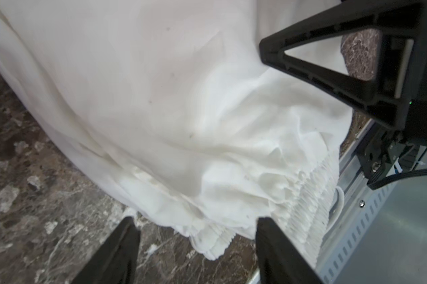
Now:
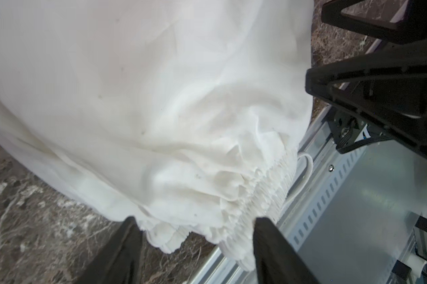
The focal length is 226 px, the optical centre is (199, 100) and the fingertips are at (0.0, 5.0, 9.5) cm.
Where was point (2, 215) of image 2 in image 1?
[51, 253]
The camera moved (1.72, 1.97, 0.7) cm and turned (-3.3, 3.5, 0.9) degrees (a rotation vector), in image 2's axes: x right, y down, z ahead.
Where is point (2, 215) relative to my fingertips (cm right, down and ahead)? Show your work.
Same point in image 1: (51, 253)
Lens distortion: small
Without the rotation = (51, 253) rotated by (3.3, -3.5, -0.9) degrees = (39, 243)
Disparity in x = 39 − 2 = 37 px
Pixels from centre = 39 − 199 = -160 px
Depth = (focal length × move right − pixels from centre × move ahead) ÷ disparity = (226 × 1.72 − (-160) × 0.7) ÷ 37 = (388.72 − (-112)) ÷ 37 = 500.72 ÷ 37 = 13.5 cm
Right of the camera ≈ -11.8 cm
Down from the camera ≈ 6.5 cm
Offset = (right, down, depth) − fingertips = (-11.8, 6.5, 13.5) − (0.0, 5.0, 9.5) = (-11.8, 1.5, 4.0) cm
Would closing now pinch that exact spot? no
